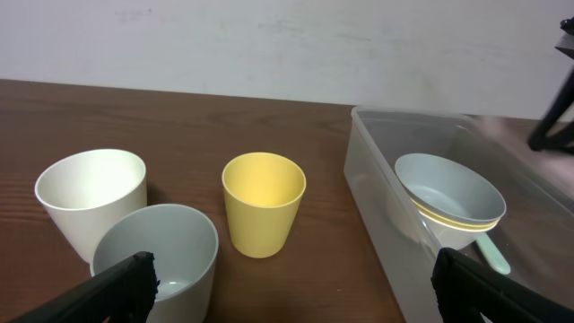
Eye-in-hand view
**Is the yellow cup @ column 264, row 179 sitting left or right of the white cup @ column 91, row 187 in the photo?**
right

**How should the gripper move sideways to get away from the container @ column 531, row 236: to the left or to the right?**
left

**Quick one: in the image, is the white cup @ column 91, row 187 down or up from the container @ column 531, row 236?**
up

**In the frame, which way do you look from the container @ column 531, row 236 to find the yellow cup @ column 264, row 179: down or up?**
up

